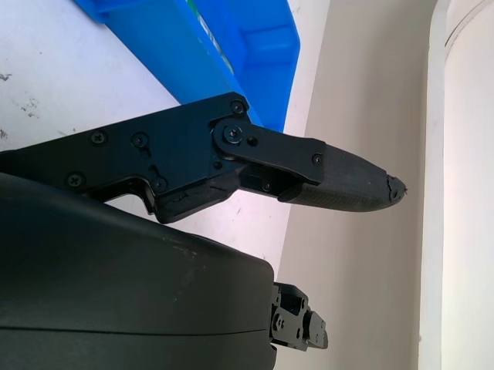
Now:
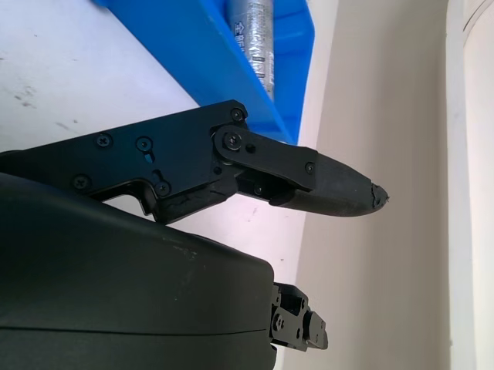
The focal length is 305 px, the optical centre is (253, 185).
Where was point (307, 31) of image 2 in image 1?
[292, 43]
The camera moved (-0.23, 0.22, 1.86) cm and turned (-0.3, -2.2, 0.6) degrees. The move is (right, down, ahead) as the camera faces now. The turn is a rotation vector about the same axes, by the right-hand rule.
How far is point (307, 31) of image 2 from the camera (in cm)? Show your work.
Same point in image 1: (292, 43)
Lens distortion: small
With the camera's turn undone = (292, 43) rotated by (0.3, 2.2, -0.6) degrees = (303, 40)
Parallax in y = 40 - 31 = 9 px, too small to triangulate
Depth: about 35.7 cm
